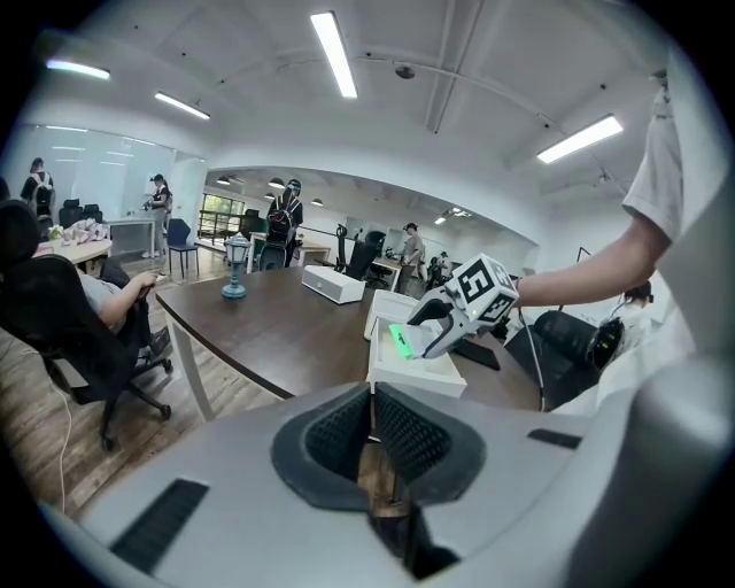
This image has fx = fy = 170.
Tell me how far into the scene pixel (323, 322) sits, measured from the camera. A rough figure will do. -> The depth is 19 inches.
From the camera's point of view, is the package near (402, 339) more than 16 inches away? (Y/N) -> N
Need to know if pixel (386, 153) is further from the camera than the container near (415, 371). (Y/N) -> Y
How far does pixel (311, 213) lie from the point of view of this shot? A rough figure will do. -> It's 177 inches away.
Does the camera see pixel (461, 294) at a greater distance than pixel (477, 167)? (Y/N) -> N
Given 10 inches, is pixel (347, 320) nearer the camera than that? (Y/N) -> N
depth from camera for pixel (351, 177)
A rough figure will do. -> Pixel (351, 177) sits about 109 inches away.
